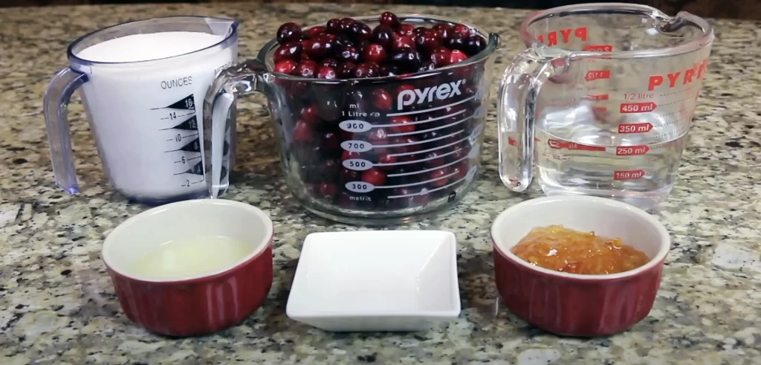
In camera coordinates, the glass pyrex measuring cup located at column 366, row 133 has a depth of 665 mm.
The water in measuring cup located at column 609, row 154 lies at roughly 696 mm from the camera.
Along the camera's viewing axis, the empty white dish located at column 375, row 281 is 642 mm out.
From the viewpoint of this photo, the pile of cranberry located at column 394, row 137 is 668 mm away.
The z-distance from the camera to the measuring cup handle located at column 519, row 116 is 665 mm.
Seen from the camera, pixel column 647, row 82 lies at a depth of 672 mm.
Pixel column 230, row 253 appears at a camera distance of 634 mm.
